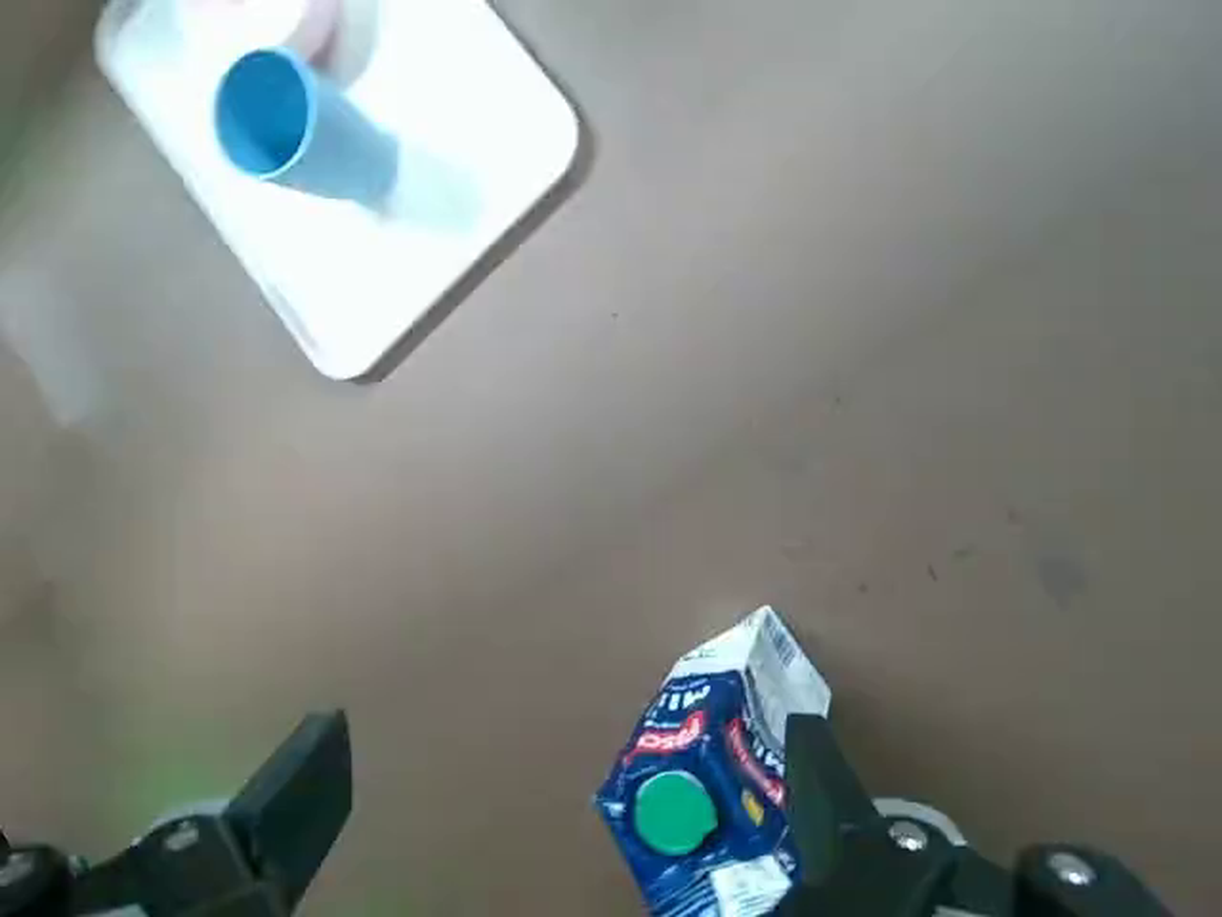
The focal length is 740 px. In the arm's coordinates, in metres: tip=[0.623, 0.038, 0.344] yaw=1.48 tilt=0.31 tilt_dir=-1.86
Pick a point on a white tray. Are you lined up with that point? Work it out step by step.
White tray: pixel (442, 213)
Spot straight below the gripper: (759, 516)
Error right in the picture ≈ -0.221 m
Error up in the picture ≈ 0.211 m
Picture right, in the arm's axes = (cos(yaw), sin(yaw)) = (cos(1.48), sin(1.48)) = (0.091, 0.996)
Picture up, in the arm's axes = (-sin(yaw), cos(yaw)) = (-0.996, 0.091)
Move = error right * picture right + error up * picture up = -0.221 * (0.091, 0.996) + 0.211 * (-0.996, 0.091) = (-0.230, -0.201) m
New position = tip + move = (0.623, 0.038) + (-0.230, -0.201) = (0.393, -0.163) m
Length of the move = sqrt((-0.230)^2 + (-0.201)^2) = 0.305 m
Lined up (within 0.02 m)? 0.305 >= 0.02, so no
